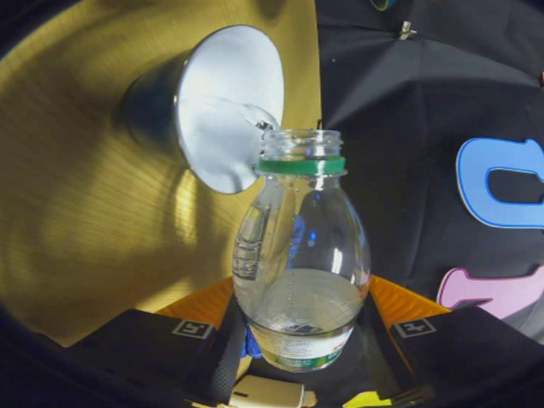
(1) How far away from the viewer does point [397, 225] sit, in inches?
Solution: From where the picture was taken, point [397, 225] is about 17.9 inches away.
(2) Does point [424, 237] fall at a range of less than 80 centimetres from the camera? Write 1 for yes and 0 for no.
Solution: 1
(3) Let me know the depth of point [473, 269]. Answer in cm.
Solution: In camera coordinates, point [473, 269] has a depth of 36.9 centimetres.
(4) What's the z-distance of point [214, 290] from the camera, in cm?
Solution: From the lens, point [214, 290] is about 11.8 centimetres away.
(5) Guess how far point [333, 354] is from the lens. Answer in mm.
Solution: Point [333, 354] is at a depth of 109 millimetres.
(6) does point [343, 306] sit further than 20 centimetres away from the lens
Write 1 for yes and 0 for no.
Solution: 0
